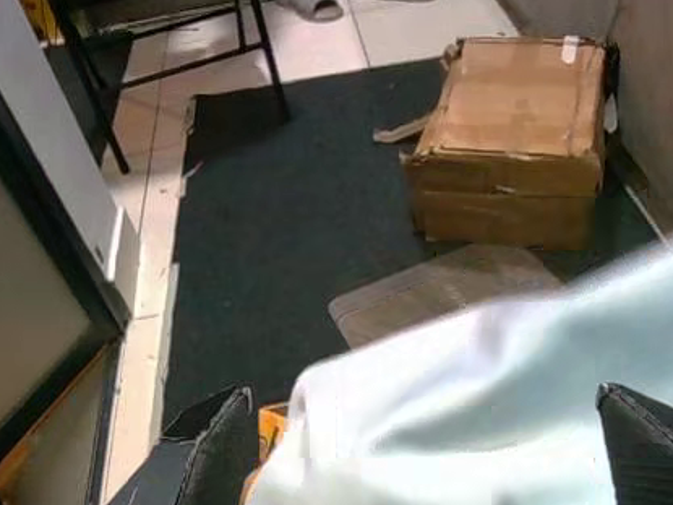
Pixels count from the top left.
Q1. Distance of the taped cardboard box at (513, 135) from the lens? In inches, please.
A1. Estimated at 38.6 inches.

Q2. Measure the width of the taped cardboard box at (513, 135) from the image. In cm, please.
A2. My estimate is 27.4 centimetres.

